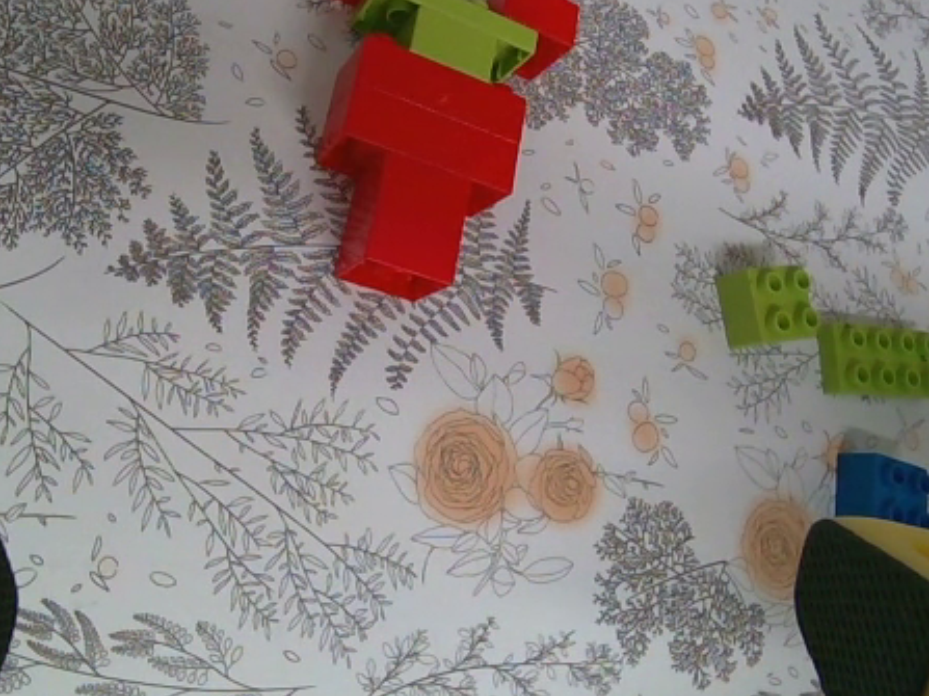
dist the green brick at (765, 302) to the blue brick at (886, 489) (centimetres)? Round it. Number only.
9

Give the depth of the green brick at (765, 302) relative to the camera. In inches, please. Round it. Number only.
13

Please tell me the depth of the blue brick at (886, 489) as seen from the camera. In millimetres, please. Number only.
334

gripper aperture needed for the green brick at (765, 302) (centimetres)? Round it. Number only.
4

